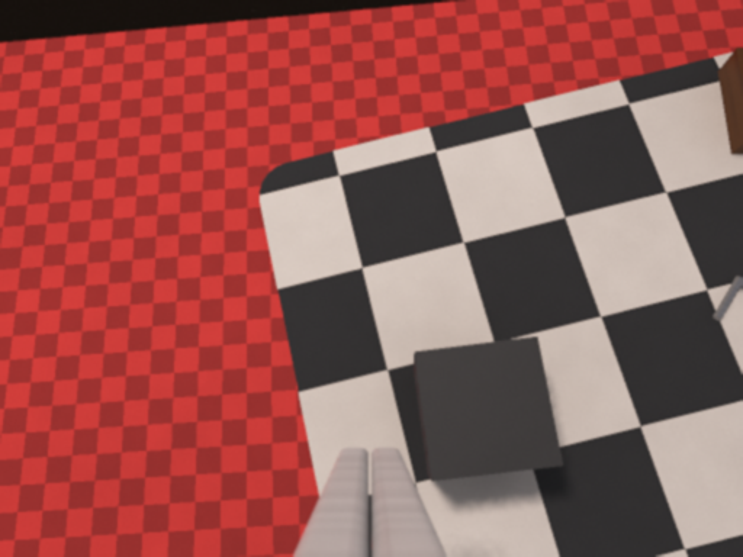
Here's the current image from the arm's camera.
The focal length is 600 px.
Is it an upward or downward move in the gripper's image to point at the surface at column 563, row 29? Up
Is the gripper going to be short of the block at column 485, row 409 even after moving 3.3 centimetres in the direction it points? Yes
If I'm the end effector, what's the offset to the surface at column 296, row 41 from my fingertips? Say it as you would aloud. Four centimetres left, eleven centimetres up and twenty-two centimetres forward
Whether the block at column 485, row 409 is to the gripper's right. Yes
How would you describe where the surface at column 369, row 48 is, relative to the fingers, on all three gripper axes? Say it as you would aloud. Zero centimetres left, ten centimetres up and twenty-one centimetres forward
Is the surface at column 563, row 29 positioned to the left or right of the gripper in this frame? Right
How far in front of the end effector tip, along its axis, is the surface at column 563, row 29? Say it as you would aloud. Twenty-one centimetres
